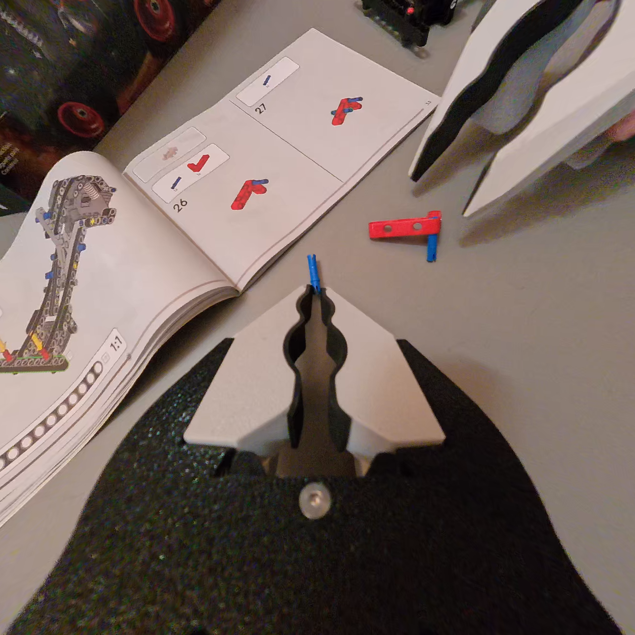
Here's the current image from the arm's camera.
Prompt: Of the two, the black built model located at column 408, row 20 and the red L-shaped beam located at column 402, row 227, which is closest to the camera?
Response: The red L-shaped beam is nearer the lens.

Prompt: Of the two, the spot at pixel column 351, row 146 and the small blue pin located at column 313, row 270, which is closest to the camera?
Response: The small blue pin located at column 313, row 270 is nearer the lens.

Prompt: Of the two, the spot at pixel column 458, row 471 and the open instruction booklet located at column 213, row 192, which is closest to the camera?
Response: The spot at pixel column 458, row 471 is nearer the lens.

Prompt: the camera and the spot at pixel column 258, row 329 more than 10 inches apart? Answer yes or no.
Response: No

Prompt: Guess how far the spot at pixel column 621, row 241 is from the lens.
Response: It's 0.154 meters away.

